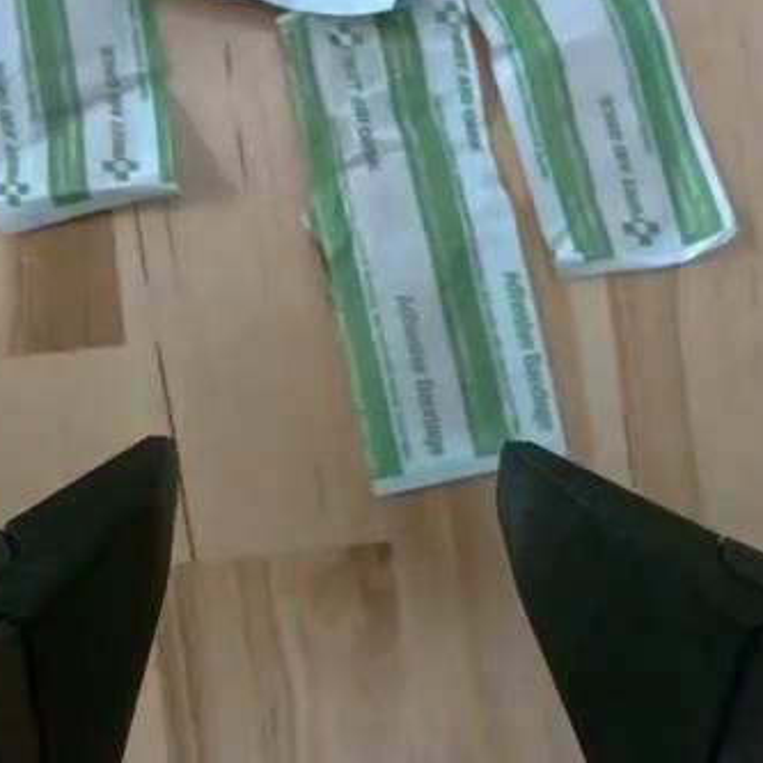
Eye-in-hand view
Estimate the gripper-frame move that brings the fingertips to the white antiseptic towelette packet at pixel 411,223. No need to be exact.
=> 1 cm right, 3 cm up, 4 cm forward
Based on this wrist cam shot, is the green strip packet at pixel 635,214 left of where the TCP is now? Return a boolean.
=> false
Given the wrist camera frame, should the end effector be moved up or down to point directly at the green strip packet at pixel 635,214?
=> up
